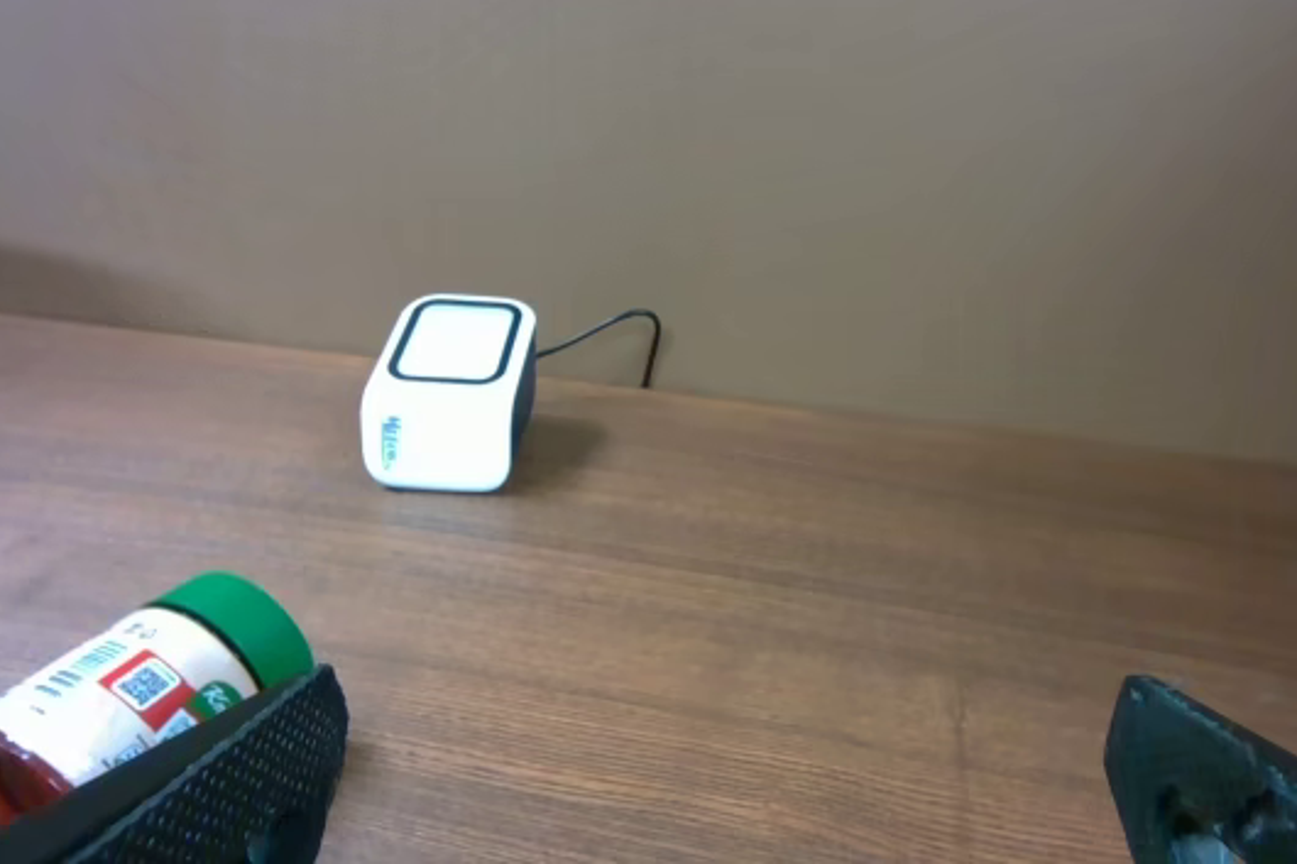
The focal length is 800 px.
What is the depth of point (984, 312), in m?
0.59
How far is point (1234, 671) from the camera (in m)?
0.39
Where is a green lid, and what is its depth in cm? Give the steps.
Pixel: (221, 598)
Opposite edges: (226, 642), (263, 593)
Size in pixels = √((263 - 226)² + (642 - 593)²) = 61 px
Actual size ≈ 2.1 cm
Depth = focal length · actual size / size in pixels = 800 · 2.1 / 61 = 27.5 cm
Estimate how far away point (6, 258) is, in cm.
67.6
